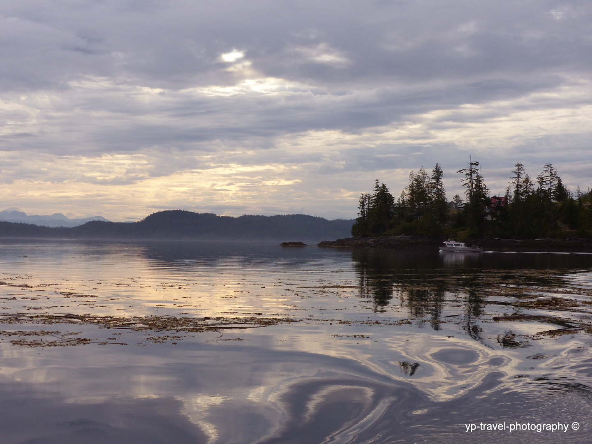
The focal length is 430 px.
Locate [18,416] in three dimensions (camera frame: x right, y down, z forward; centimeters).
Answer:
(-527, 369, 822)

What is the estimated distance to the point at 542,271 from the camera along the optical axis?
4491cm

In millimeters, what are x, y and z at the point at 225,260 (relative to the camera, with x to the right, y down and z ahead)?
(-11019, 6107, 68062)

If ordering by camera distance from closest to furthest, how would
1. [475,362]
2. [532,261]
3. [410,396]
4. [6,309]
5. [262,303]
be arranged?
1. [410,396]
2. [475,362]
3. [6,309]
4. [262,303]
5. [532,261]

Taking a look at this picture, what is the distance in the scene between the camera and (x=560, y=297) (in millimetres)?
25484

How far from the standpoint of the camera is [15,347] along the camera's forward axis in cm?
1285

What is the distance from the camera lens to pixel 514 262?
62.8 metres

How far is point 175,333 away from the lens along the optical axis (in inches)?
608

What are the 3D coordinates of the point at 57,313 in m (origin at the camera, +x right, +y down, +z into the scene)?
(-10.33, 3.96, 18.75)

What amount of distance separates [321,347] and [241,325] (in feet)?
14.3

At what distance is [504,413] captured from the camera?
28.5 ft

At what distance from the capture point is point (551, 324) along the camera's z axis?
683 inches

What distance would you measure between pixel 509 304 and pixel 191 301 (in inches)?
670

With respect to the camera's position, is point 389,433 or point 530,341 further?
point 530,341

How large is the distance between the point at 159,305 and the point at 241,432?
1530 centimetres

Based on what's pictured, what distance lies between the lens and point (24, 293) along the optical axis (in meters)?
25.0

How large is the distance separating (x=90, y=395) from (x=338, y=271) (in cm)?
3922

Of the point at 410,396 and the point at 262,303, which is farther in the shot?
the point at 262,303

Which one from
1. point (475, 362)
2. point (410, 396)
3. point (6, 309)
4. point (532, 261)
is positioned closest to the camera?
point (410, 396)

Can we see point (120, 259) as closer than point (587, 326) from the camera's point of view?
No

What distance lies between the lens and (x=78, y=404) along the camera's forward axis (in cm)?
884

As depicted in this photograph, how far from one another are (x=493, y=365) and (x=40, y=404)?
11084 mm

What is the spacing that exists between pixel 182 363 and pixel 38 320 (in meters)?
8.95
